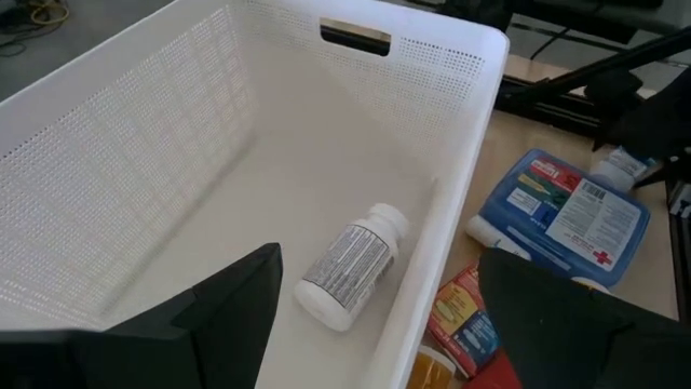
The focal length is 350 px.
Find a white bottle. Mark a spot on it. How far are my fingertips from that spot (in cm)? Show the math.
Where the fingertips would meet: pixel (381, 258), depth ≈ 11.0 cm
White bottle: pixel (335, 290), depth ≈ 30.6 cm
Forward = object depth - fingertip depth = 30.6 - 11.0 = 19.6 cm
Right of the fingertips ≈ -2.2 cm
Down from the fingertips ≈ 6.2 cm
Straight-line distance = √(forward² + right² + down²) = √(19.6² + (-2.2)² + 6.2²) = 20.7 cm
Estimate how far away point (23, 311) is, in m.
0.276
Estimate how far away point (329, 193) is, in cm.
45.5
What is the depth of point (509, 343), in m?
0.089
